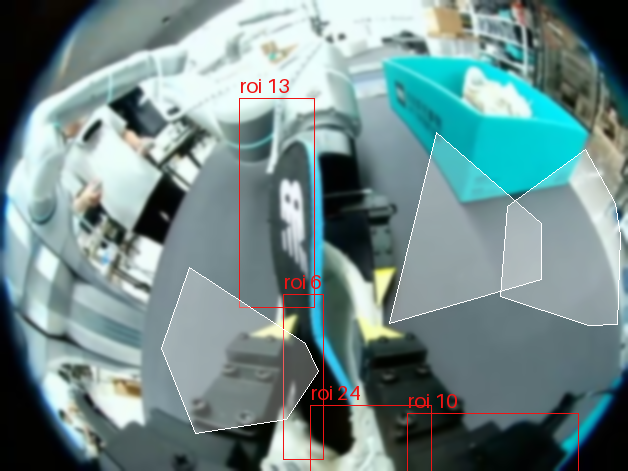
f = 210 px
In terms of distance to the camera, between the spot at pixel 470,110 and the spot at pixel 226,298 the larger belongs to the spot at pixel 226,298.
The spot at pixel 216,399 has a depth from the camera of 4.6cm.
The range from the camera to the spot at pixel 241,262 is 30.6cm.
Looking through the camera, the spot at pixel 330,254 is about 15.8cm away.
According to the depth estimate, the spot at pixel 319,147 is 13.9cm from the camera.
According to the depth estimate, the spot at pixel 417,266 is 22.2cm from the camera.
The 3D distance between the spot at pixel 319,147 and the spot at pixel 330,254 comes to 8.1cm.
